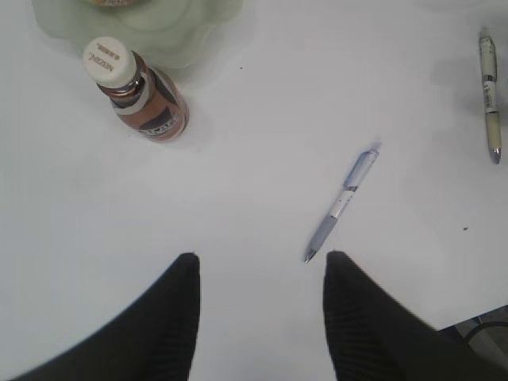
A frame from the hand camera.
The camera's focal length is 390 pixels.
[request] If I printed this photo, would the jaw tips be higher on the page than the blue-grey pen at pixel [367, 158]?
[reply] no
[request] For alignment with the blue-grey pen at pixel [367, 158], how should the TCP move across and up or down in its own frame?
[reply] right: 11.5 cm / down: 5.6 cm
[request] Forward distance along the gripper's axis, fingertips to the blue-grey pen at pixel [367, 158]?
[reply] 29.2 cm
